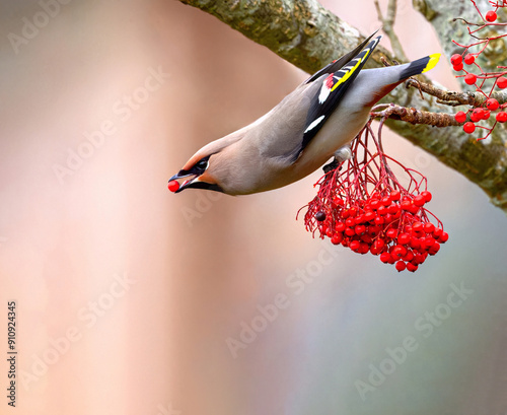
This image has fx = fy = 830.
Give me the difference in range between the surface at [326, 54] and the waxwing bird at [299, 127], the first being farther.
Answer: Approximately 5.1 in
What's the camera's distance to the rowan berry bunch at [375, 207]?
Answer: Approximately 19.0 in
Tell me the distance between the waxwing bird at [299, 127] and the rowan berry bunch at [375, 207].
Answer: Approximately 3.0 in
From the camera, how far is the surface at [330, 194]?
Answer: Approximately 20.5 in
